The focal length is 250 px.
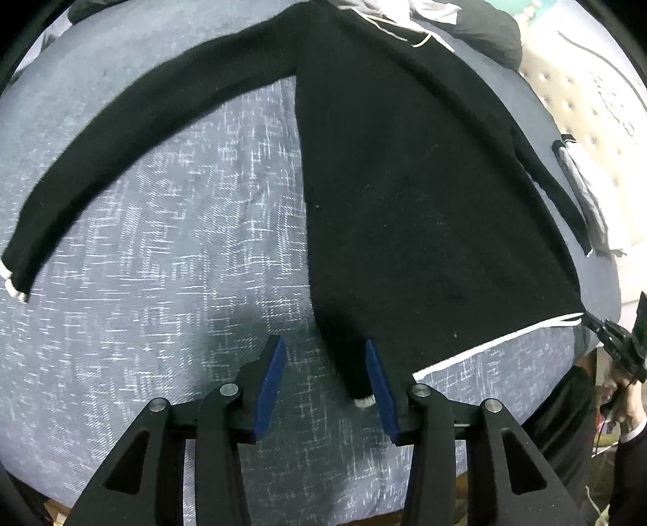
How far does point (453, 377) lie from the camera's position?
6.51 inches

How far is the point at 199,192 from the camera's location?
0.15m

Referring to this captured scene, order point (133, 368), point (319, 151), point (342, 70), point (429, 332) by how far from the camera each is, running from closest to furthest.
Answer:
1. point (133, 368)
2. point (429, 332)
3. point (319, 151)
4. point (342, 70)

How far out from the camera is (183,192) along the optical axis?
0.484ft

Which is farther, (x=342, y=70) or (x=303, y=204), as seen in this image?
(x=342, y=70)

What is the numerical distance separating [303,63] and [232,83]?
0.08 meters

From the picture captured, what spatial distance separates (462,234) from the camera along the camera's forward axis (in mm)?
193

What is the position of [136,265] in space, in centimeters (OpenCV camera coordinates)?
(-12.0, -0.6, 12.7)

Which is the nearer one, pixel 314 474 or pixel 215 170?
pixel 314 474

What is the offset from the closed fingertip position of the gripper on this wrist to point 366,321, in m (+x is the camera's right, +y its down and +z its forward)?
(0.027, -0.006, 0.021)

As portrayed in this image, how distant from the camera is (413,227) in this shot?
18.1 cm

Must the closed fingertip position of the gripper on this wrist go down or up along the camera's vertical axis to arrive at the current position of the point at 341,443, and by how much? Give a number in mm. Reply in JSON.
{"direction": "down", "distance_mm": 72}

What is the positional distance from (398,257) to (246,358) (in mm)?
120

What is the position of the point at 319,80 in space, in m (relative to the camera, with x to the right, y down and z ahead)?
(-0.004, -0.203, 0.201)

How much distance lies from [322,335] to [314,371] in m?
0.02

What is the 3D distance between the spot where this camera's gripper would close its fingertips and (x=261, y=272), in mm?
55

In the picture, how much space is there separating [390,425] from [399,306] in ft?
0.32

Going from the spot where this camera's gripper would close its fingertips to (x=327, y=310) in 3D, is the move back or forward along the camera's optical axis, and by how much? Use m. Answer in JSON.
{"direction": "forward", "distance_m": 0.022}

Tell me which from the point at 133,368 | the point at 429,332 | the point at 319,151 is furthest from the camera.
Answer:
the point at 319,151

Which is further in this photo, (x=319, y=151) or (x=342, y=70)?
(x=342, y=70)

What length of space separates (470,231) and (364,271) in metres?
0.12

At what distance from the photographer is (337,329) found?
0.492ft

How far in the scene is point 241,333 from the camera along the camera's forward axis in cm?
13.7

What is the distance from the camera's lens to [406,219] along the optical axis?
181 mm

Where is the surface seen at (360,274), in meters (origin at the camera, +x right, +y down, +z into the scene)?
(0.025, 0.000, 0.161)

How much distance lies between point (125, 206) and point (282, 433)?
0.18 metres

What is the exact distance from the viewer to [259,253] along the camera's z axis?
15.2 centimetres
